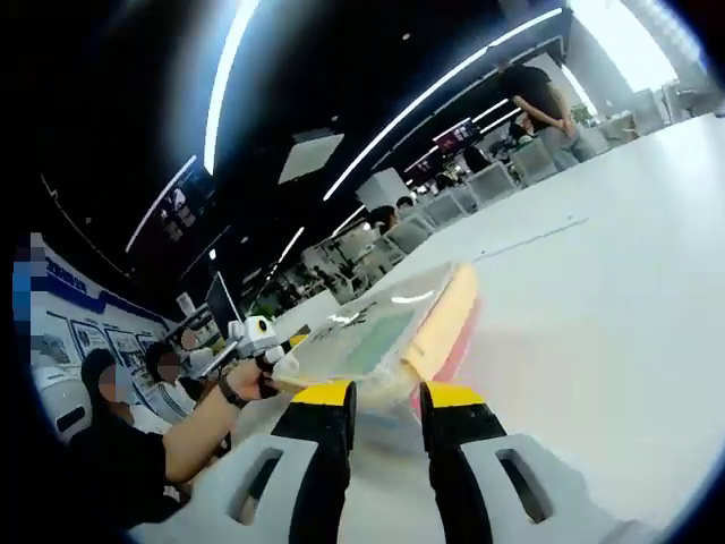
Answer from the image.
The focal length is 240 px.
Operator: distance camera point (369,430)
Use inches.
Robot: 8.2 inches
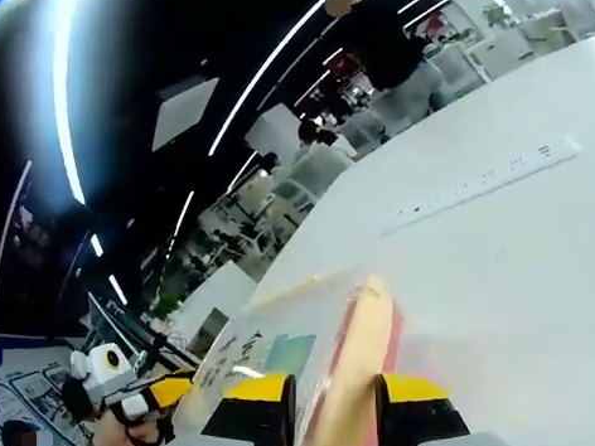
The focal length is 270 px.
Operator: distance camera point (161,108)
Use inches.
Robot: 102.0 inches
